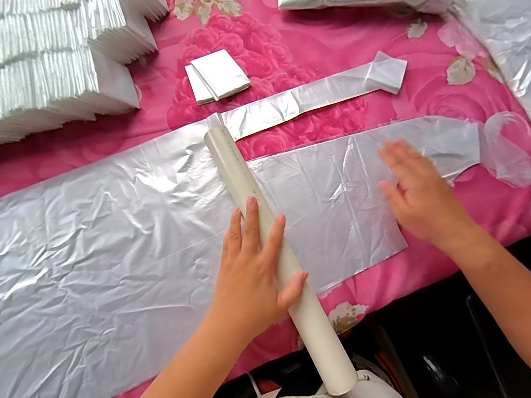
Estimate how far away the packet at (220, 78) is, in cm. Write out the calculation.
Edges: (207, 54), (235, 94)
Physical span ≈ 8.1 cm
Apparent span = sqrt((235 - 207)^2 + (94 - 54)^2) = 49 px
Focal length ≈ 240 px
Depth = focal length * physical span / apparent span = 240 * 8.1 / 49 = 39.7 cm
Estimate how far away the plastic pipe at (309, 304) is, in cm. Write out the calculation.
Edges: (214, 127), (347, 391)
Physical span ≈ 38.9 cm
Apparent span = sqrt((347 - 214)^2 + (391 - 127)^2) = 296 px
Depth = focal length * physical span / apparent span = 240 * 38.9 / 296 = 31.5 cm
